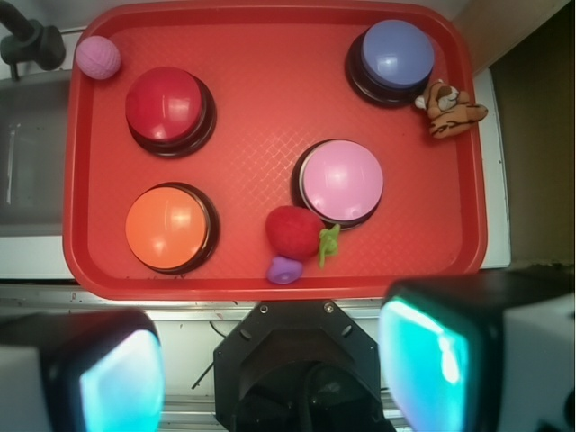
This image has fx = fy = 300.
How long would a straight line from the point at (518, 182) to the ball at (97, 58) be? In inches, please.
=> 17.0
